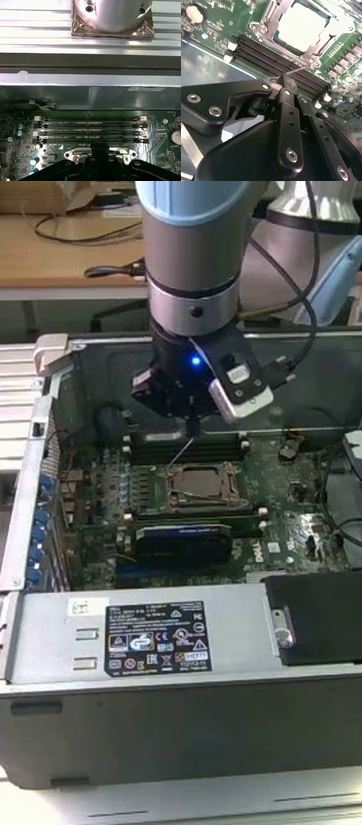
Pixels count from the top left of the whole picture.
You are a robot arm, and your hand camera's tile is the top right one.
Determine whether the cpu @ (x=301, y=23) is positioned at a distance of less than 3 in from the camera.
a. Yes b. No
b

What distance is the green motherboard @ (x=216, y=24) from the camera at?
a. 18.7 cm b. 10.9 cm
a

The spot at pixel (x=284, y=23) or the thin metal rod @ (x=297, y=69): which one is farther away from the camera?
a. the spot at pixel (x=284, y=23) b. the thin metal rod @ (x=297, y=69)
b

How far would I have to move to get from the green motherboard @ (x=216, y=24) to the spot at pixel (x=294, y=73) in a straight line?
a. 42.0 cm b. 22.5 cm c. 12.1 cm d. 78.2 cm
c

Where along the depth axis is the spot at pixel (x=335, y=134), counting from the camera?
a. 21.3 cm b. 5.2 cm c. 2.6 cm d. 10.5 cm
d

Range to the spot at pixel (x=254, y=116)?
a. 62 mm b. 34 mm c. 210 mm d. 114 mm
d

